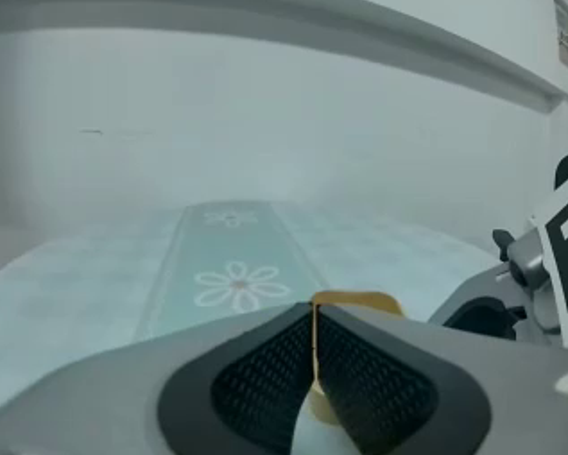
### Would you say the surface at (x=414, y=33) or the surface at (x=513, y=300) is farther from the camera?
surface at (x=414, y=33)

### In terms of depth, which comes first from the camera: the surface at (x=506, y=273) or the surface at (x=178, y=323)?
surface at (x=506, y=273)

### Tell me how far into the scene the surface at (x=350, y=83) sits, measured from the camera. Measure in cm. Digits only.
91.8

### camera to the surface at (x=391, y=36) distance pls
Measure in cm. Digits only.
88.9

